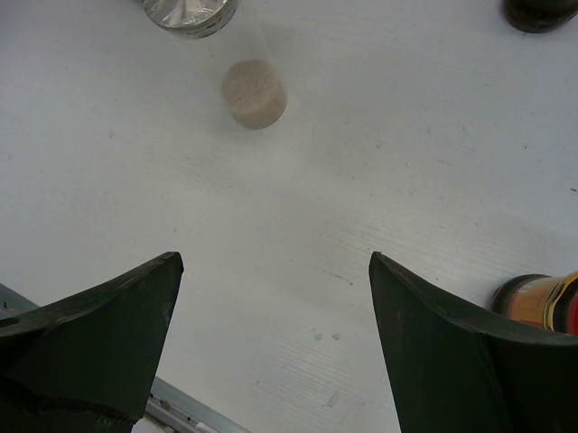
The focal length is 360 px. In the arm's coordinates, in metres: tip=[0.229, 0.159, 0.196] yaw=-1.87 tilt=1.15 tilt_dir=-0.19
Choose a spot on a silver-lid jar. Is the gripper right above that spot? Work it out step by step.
Silver-lid jar: pixel (194, 13)
Going straight down, the gripper lands at: (326, 288)
Offset right in the picture ~ -0.061 m
Offset up in the picture ~ 0.161 m
Picture right, in the arm's axes = (cos(yaw), sin(yaw)) = (cos(-1.87), sin(-1.87)) = (-0.295, -0.956)
Picture up, in the arm's axes = (-sin(yaw), cos(yaw)) = (0.956, -0.295)
Move = offset right * picture right + offset up * picture up = -0.061 * (-0.295, -0.956) + 0.161 * (0.956, -0.295) = (0.172, 0.011) m
Goal = tip + move = (0.229, 0.159) + (0.172, 0.011) = (0.401, 0.170) m
Distance to move = sqrt(0.172**2 + 0.011**2) = 0.172 m
Lined up (within 0.02 m)? 0.172 >= 0.02, so no
